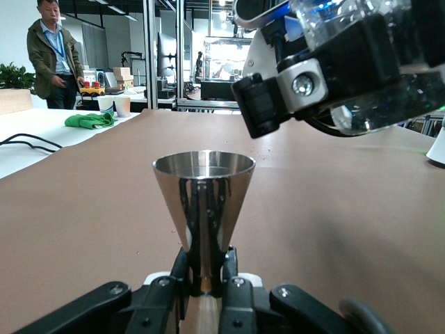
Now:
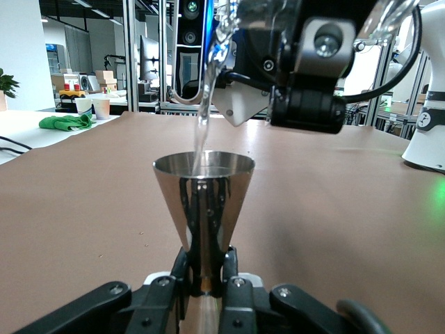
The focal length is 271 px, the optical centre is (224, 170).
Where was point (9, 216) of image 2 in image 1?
[50, 213]
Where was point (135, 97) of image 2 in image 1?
[155, 94]
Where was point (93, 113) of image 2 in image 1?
[114, 110]
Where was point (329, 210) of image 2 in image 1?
[353, 210]
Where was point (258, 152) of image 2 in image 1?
[278, 151]
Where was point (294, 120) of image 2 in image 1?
moved
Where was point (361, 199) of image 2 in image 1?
[385, 199]
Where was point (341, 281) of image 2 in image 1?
[369, 281]
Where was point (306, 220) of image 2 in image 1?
[331, 220]
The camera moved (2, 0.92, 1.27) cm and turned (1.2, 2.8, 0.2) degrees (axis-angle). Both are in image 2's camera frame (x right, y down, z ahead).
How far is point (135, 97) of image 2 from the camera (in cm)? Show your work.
Match in image 1: (155, 94)
Lens distortion: small
Corrected for the turn = (155, 94) rotated by (-1.2, -2.8, -0.2) degrees = (141, 99)
Parallax in x = 141 - 135 = 6 px, too small to triangulate
Depth by eye ≈ 128.3 cm
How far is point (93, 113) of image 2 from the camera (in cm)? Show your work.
Match in image 1: (114, 110)
Lens distortion: small
Corrected for the turn = (114, 110) rotated by (-1.2, -2.8, -0.2) degrees = (99, 115)
Parallax in x = 99 - 93 = 6 px, too small to triangulate
Depth by eye ≈ 119.6 cm
